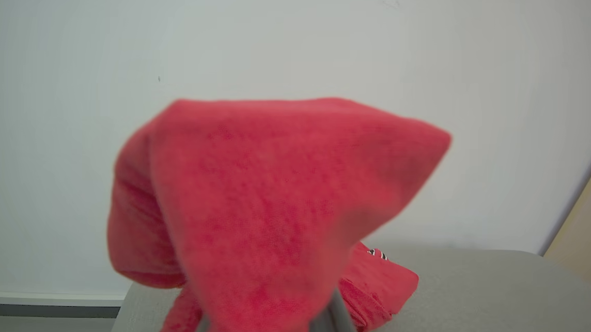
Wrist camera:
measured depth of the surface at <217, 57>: 0.486m
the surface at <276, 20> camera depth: 0.494m
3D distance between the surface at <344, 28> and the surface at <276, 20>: 0.138m
